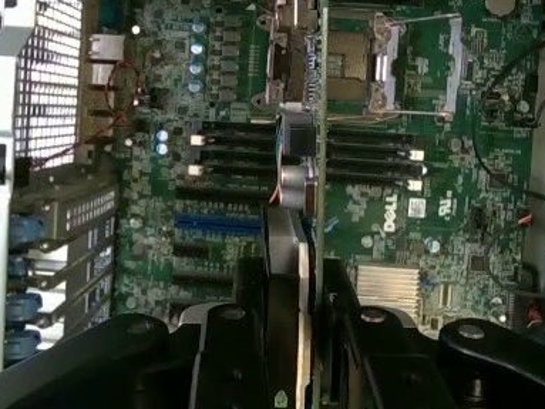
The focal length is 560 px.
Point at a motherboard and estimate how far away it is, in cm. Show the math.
Location: (420, 86)
Endpoints: (93, 122), (531, 139)
Apparent size = √((531 − 93)² + (139 − 122)²) = 438 px
True size ≈ 30.0 cm
Depth = focal length × true size ÷ apparent size = 560 × 30.0 ÷ 438 = 38.4 cm
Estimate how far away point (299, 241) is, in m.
0.14
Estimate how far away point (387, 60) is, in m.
0.38
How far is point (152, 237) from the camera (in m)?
0.40
